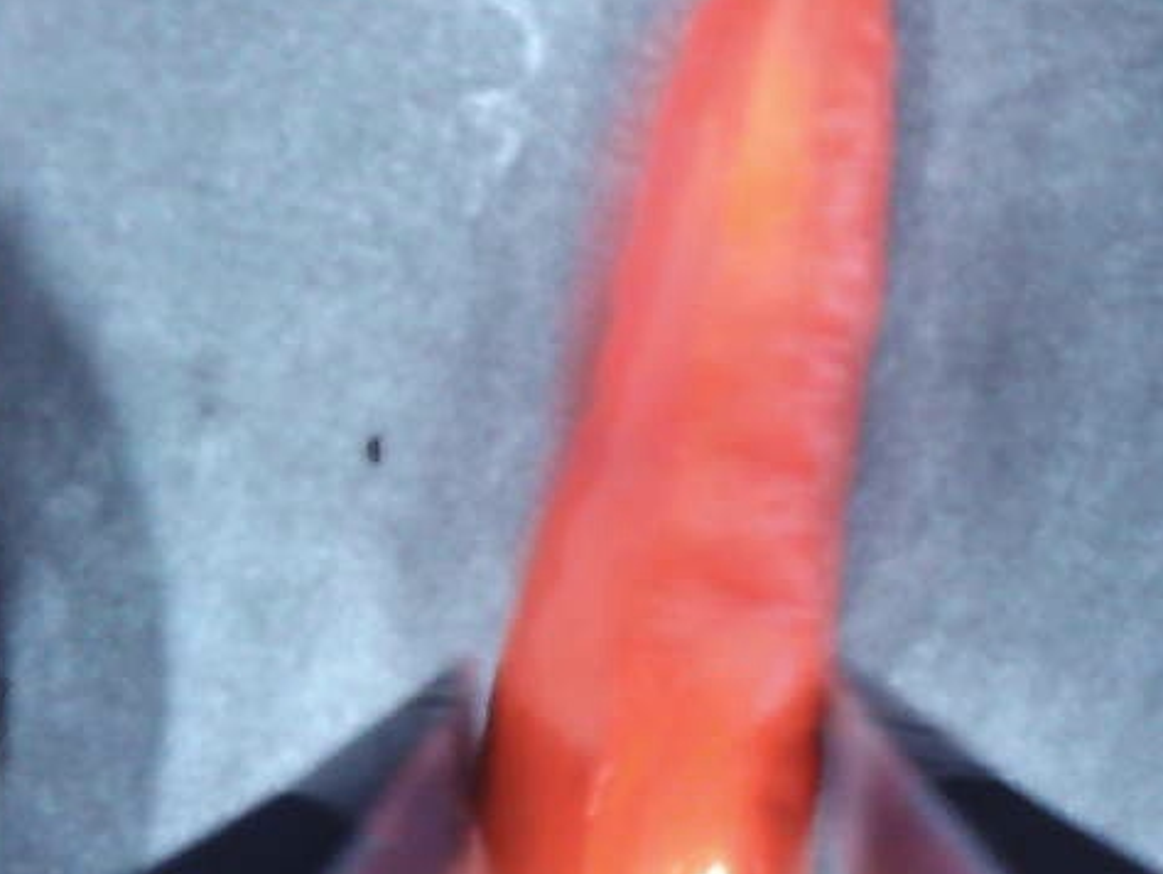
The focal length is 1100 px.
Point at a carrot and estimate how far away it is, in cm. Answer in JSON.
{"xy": [707, 509], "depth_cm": 11.6}
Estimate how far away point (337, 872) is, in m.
0.083
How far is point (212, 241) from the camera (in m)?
0.151
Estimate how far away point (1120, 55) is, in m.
0.136
